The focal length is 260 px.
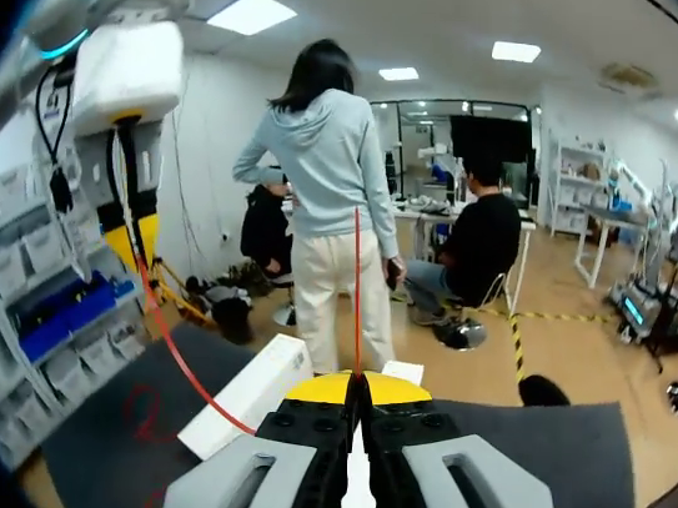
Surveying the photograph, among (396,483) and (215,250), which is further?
(215,250)

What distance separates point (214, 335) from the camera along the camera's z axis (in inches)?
25.39

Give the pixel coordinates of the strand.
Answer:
[176,358]

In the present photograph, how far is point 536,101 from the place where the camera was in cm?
342.7

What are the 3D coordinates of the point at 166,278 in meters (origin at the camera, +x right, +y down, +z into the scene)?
(-1.651, 0.226, 2.116)

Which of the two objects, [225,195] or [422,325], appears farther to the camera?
[225,195]

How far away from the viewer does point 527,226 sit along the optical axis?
1368 mm

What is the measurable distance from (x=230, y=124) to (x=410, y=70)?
298.4cm

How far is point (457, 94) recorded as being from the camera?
4447 millimetres

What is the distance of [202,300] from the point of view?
192.0 centimetres

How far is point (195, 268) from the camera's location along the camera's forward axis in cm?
245.4

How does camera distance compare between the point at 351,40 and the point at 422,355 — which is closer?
the point at 422,355

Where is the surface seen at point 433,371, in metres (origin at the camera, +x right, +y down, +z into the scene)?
(0.550, 0.694, 1.370)

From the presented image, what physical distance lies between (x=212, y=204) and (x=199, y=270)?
723 mm

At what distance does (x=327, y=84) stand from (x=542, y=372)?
184.8 centimetres

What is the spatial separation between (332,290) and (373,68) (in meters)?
4.104

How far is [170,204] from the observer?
210.6cm

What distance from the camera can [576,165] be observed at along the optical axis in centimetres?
269.4
